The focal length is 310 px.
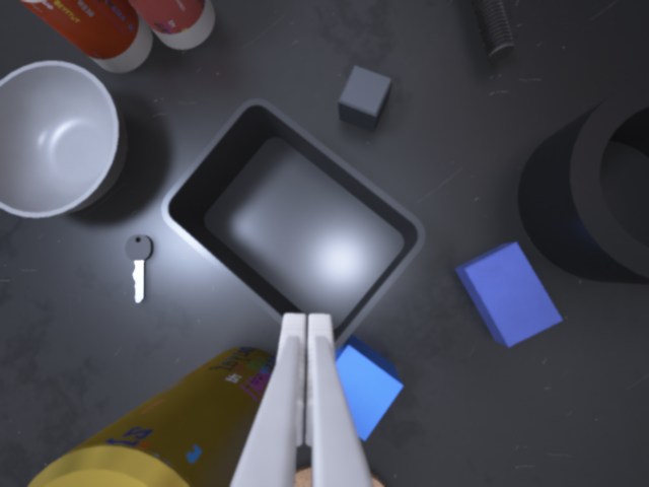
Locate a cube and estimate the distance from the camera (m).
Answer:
(364, 98), 0.187 m

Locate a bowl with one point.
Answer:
(57, 140)

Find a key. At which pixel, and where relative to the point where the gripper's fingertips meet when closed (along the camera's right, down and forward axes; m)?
(139, 258), offset (-0.122, -0.020, 0.108)

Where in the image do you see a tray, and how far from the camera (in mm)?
[292, 220], 208 mm

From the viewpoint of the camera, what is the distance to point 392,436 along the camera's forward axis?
0.640 ft

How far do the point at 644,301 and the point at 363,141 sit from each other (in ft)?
0.65

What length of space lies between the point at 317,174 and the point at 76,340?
0.668ft

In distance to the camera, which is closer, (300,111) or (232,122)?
(232,122)

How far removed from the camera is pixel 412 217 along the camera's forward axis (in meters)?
0.16

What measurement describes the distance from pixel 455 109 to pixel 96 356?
0.30m

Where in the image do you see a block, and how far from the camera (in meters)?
(366,383), 0.165 meters

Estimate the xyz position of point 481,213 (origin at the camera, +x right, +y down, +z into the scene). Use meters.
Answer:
(0.101, -0.019, 0.201)

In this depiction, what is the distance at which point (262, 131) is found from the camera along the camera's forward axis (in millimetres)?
201

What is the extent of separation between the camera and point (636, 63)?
0.20 metres

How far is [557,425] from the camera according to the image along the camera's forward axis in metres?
0.19

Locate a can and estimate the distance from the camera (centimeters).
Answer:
(175, 431), 10.2 centimeters

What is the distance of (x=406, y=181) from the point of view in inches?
8.14

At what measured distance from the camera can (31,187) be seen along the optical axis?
216 mm

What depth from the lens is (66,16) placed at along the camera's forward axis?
180 mm

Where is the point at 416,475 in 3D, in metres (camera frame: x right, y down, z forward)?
(0.057, 0.143, 0.192)

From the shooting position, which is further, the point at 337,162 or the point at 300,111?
the point at 300,111

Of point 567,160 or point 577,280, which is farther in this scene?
point 577,280

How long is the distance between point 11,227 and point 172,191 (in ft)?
0.52
